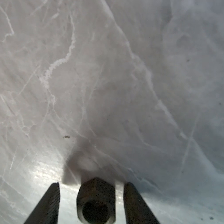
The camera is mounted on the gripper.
how far left or right do the fingers have to go to be in line with the dark hex nut near (x=96, y=204)

0.4cm right.

Looking through the gripper camera, what's the vertical distance between the gripper's aim line and the dark hex nut near (x=96, y=204)?

0.5cm down.

